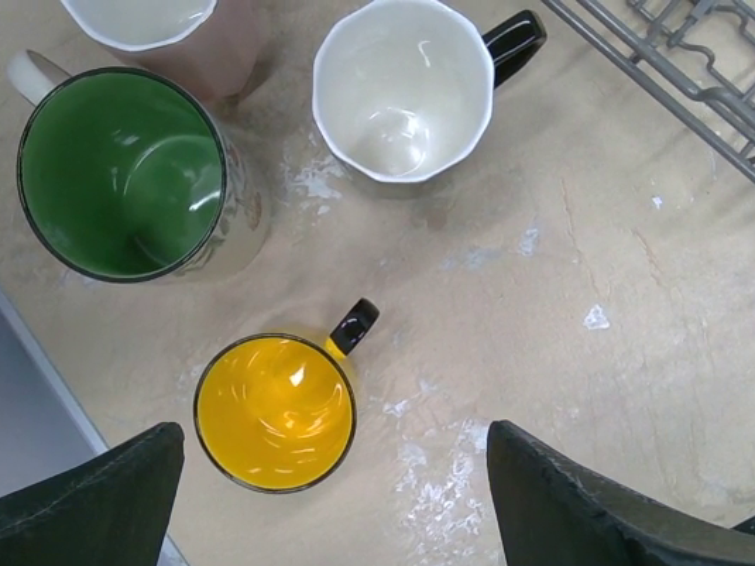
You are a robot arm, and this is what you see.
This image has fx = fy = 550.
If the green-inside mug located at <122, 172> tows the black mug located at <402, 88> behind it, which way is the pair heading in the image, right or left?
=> left
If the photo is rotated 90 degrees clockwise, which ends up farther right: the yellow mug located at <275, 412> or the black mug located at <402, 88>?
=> the black mug
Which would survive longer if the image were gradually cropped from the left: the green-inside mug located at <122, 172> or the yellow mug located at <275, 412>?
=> the yellow mug
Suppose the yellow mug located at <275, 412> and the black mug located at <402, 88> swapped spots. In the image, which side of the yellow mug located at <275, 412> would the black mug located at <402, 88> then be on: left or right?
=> left
